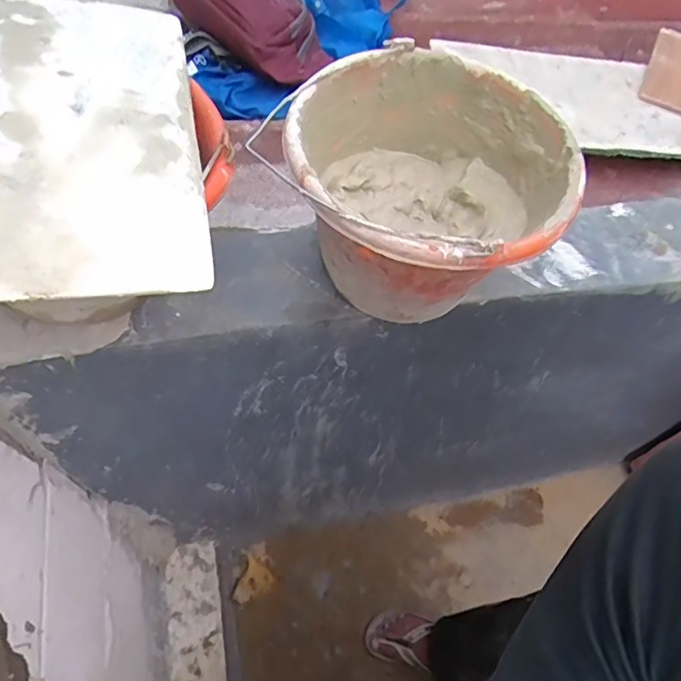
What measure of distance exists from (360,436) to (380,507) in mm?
477

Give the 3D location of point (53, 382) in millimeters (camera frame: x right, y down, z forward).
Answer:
(-267, 39, 509)

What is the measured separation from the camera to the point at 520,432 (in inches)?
41.18

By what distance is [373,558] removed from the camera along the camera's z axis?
1.347 metres

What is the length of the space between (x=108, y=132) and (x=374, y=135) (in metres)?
0.265

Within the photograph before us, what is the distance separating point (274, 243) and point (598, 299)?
0.355m

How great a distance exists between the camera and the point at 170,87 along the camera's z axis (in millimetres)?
419

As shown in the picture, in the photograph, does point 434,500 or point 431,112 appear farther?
point 434,500

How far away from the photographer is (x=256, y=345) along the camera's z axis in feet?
1.772

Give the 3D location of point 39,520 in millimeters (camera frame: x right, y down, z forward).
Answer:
(-323, 193, 587)

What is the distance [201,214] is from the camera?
1.103 ft

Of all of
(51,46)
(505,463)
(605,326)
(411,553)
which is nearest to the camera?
(51,46)

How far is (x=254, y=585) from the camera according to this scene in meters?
1.274

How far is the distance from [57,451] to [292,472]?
1.328 feet

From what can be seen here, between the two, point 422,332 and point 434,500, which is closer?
point 422,332

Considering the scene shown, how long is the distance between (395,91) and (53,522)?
58.9cm

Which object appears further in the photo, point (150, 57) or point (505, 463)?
point (505, 463)

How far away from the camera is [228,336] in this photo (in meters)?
0.520

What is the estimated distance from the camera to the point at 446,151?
21.56 inches

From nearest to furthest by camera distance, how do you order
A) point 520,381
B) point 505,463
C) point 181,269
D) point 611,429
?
1. point 181,269
2. point 520,381
3. point 611,429
4. point 505,463

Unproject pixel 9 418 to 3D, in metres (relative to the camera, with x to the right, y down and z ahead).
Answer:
(-0.325, 0.077, 0.538)

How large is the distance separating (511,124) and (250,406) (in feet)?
1.384

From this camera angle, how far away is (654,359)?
821 mm
